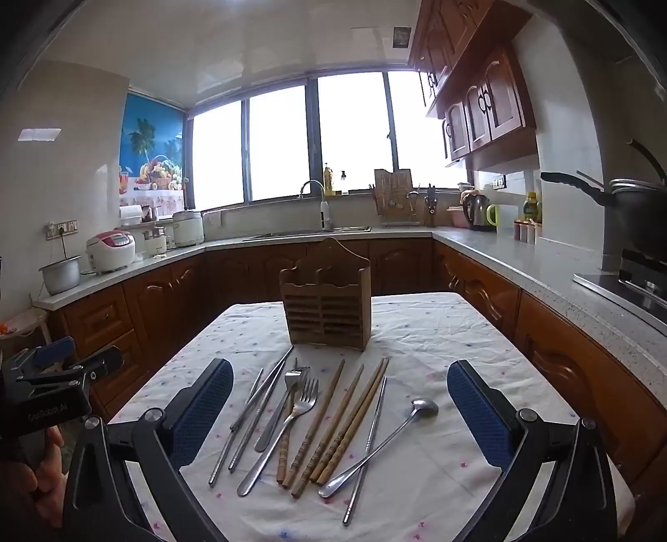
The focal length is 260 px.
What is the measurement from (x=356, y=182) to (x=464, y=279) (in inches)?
56.05

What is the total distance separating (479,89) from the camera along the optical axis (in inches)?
32.67

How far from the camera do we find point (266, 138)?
196.5cm

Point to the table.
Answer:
(438,325)

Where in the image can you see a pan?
(625, 200)

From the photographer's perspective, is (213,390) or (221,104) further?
(221,104)

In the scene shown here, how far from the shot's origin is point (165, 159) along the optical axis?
5.726 feet

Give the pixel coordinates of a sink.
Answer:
(313, 232)

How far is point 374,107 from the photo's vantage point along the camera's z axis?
1.770 metres

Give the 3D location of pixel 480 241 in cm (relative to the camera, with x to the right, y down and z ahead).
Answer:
(56.8, -18.0, 91.0)

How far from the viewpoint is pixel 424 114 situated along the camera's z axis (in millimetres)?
1585

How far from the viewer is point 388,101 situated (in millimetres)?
1726

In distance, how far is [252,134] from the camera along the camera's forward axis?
1.962m

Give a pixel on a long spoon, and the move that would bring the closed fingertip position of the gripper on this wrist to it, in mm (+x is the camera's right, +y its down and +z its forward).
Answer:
(387, 437), offset (52, 127, 111)

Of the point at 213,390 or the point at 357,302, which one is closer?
the point at 213,390

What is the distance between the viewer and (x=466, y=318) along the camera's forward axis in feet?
1.620

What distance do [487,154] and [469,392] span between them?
5.135 feet

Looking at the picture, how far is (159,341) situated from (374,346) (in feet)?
4.010

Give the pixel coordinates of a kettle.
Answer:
(477, 210)

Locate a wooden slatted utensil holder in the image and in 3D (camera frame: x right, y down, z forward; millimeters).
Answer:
[326, 306], at (-20, 34, 424)

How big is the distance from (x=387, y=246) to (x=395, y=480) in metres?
1.273

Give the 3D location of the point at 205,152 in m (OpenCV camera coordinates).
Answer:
(-1.309, -1.318, 2.038)

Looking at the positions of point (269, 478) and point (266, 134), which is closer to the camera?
point (269, 478)
